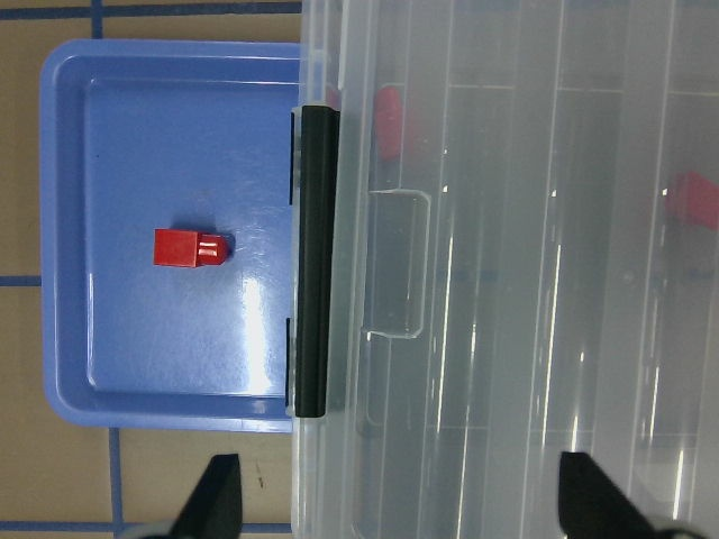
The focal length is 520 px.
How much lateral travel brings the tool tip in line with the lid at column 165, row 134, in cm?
18.7 centimetres left
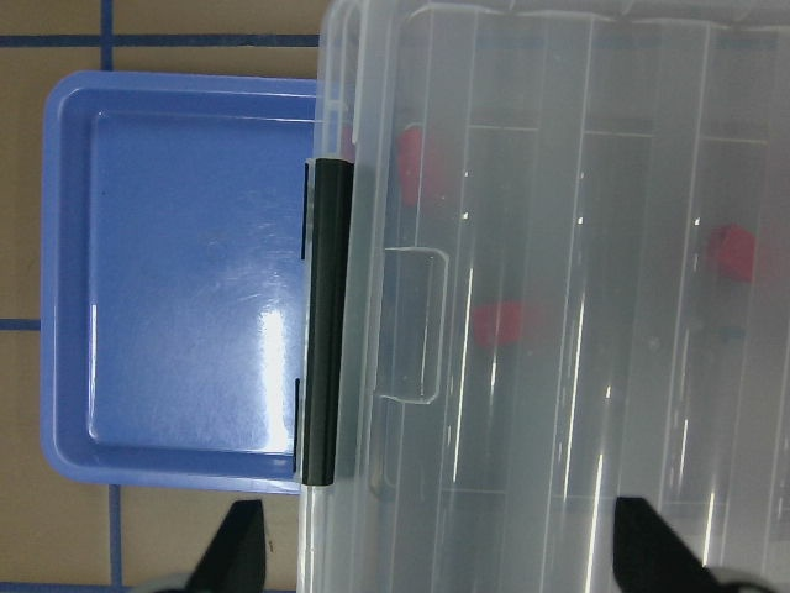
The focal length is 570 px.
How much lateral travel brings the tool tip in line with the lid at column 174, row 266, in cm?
20.1 centimetres left
